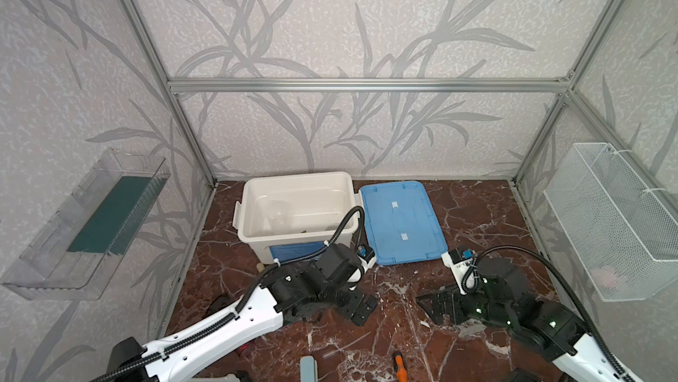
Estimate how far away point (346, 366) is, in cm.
81.6
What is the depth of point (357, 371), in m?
0.811
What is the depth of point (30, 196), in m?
0.576
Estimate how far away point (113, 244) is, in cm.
60.3
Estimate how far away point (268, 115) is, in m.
1.073
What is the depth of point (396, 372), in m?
0.792
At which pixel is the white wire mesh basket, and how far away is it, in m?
(636, 251), 0.624 m
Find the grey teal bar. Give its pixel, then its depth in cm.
(309, 365), 76.1 cm
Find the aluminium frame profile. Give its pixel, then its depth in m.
(179, 85), 0.957 m
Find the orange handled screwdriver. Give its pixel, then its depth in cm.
(400, 363), 79.3 cm
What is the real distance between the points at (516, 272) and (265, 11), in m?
0.843
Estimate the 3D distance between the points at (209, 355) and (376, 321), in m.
0.533
